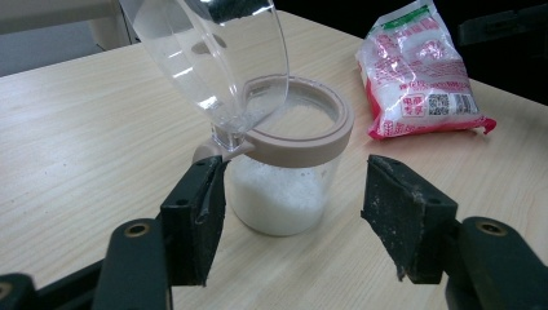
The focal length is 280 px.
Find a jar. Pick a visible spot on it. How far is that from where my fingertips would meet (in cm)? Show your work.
Where the fingertips would meet: pixel (297, 173), depth ≈ 11.4 cm
Jar: pixel (278, 178), depth ≈ 16.5 cm
Ahead = object depth - fingertip depth = 16.5 - 11.4 = 5.1 cm
Right of the fingertips ≈ -0.7 cm
Down from the fingertips ≈ 0.6 cm
Total distance = √(ahead² + right² + down²) = √(5.1² + (-0.7)² + 0.6²) = 5.2 cm
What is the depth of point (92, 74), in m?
0.359
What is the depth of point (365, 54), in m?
0.351
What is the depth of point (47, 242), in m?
0.192
